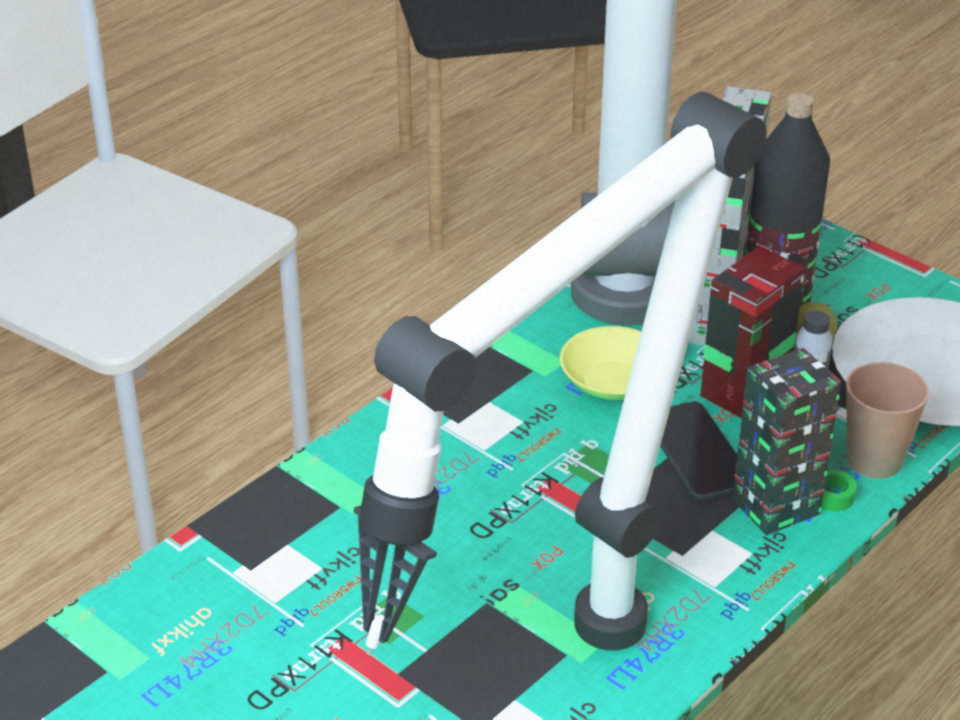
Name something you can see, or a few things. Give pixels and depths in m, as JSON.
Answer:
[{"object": "bowl", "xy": [601, 360], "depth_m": 2.253}, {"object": "plug", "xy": [374, 635], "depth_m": 1.605}]

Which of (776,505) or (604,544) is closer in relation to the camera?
(604,544)

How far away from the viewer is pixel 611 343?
2259 millimetres

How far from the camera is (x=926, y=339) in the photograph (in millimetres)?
2290

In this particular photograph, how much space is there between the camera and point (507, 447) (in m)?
2.13

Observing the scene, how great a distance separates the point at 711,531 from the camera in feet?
6.64

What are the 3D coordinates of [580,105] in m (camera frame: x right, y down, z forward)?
(0.216, -0.547, 3.956)

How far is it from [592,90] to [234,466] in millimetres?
1445

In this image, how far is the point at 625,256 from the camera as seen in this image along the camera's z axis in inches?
89.27

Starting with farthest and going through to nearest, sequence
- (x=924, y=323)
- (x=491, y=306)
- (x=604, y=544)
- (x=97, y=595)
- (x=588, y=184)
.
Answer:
(x=588, y=184) > (x=924, y=323) > (x=97, y=595) > (x=604, y=544) > (x=491, y=306)

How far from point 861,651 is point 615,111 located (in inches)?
42.13

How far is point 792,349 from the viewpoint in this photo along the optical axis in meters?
2.19

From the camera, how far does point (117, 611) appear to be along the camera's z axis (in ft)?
6.32

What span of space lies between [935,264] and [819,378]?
178.8 centimetres

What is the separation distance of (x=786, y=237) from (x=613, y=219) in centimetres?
70.7

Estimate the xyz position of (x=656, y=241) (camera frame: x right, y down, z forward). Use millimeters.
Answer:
(217, -146, 2259)

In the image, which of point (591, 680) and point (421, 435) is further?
point (591, 680)

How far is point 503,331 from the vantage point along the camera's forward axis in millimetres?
1520
